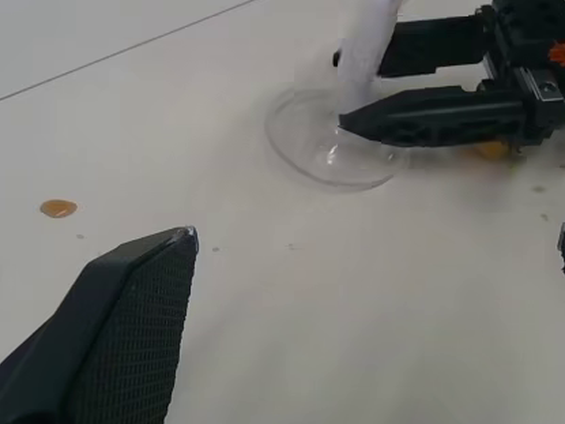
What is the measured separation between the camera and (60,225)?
212 mm

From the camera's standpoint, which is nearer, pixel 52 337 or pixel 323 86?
pixel 52 337

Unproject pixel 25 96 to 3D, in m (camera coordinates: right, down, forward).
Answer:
(-0.123, -0.056, 0.267)

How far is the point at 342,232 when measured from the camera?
0.706 feet

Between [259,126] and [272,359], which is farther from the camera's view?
[259,126]

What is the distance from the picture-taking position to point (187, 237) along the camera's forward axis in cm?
10.1

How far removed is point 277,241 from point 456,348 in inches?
3.03

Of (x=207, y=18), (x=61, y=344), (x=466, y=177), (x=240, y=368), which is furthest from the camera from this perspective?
(x=207, y=18)

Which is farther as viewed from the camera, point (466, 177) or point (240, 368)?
point (466, 177)

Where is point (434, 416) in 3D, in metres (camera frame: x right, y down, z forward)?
(0.047, 0.063, 0.162)

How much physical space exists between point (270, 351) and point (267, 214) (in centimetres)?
6.3

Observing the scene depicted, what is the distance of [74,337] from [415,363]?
0.132m

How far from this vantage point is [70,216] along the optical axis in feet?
0.708

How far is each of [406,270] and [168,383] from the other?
0.132 m

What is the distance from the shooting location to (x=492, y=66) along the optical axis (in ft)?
0.802

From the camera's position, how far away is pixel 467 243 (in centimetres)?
21.4

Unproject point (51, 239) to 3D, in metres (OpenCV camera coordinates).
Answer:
(-0.085, 0.010, 0.207)

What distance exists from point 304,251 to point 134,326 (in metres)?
0.134

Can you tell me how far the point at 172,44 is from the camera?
312 millimetres

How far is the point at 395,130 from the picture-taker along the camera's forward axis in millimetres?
220

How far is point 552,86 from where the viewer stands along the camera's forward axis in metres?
0.207

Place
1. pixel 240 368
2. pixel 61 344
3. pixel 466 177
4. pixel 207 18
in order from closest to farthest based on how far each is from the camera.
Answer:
1. pixel 61 344
2. pixel 240 368
3. pixel 466 177
4. pixel 207 18
